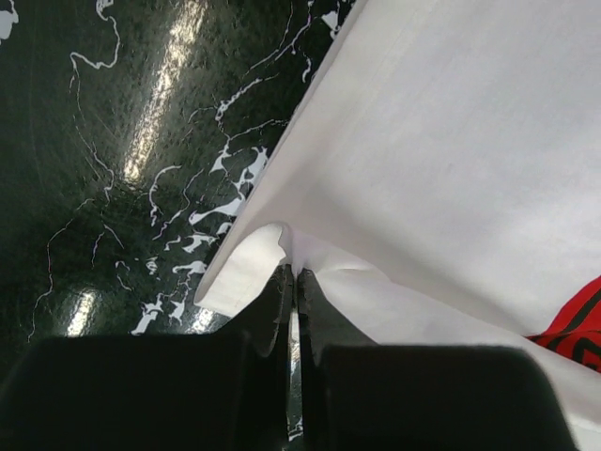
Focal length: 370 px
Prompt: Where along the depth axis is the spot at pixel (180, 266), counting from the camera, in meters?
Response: roughly 0.214 m

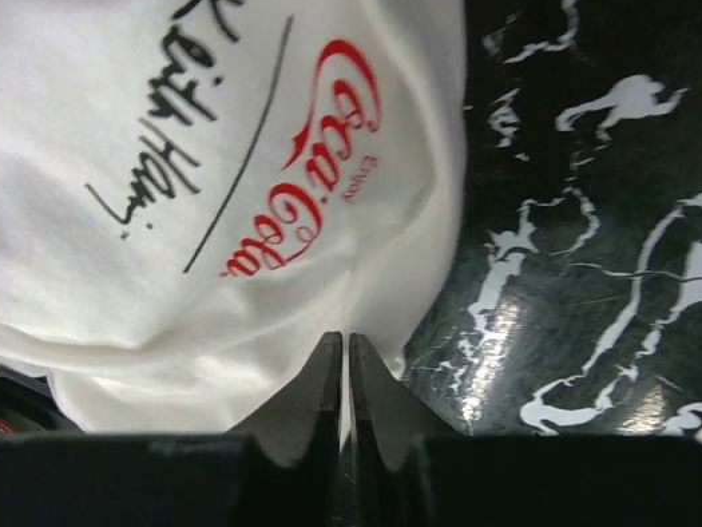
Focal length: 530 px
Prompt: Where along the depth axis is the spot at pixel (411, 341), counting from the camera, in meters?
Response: roughly 0.183 m

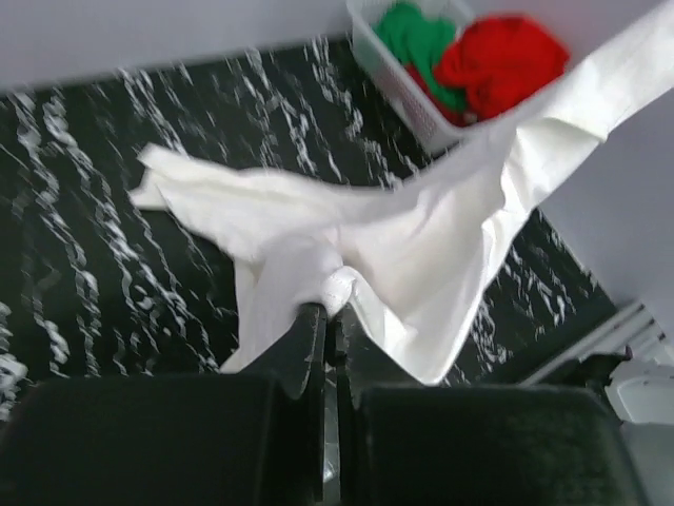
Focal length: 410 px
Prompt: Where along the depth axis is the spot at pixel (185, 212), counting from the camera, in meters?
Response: roughly 0.589 m

